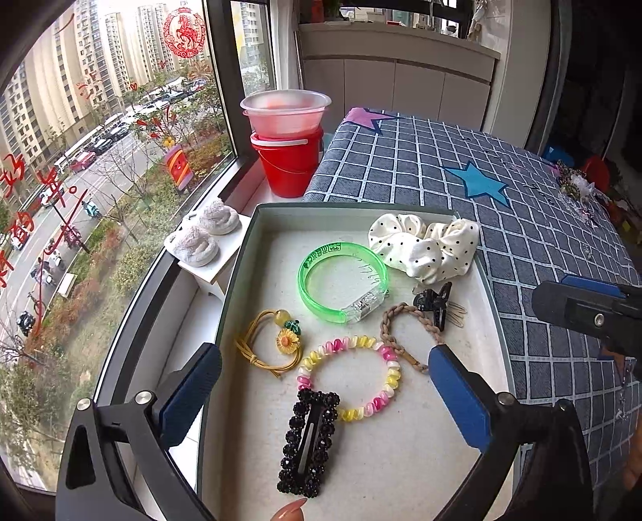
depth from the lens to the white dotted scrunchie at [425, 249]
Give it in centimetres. Roughly 18.8 centimeters.
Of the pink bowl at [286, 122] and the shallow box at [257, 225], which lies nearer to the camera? The shallow box, it seems.
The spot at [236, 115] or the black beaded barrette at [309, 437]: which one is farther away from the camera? I think the spot at [236, 115].
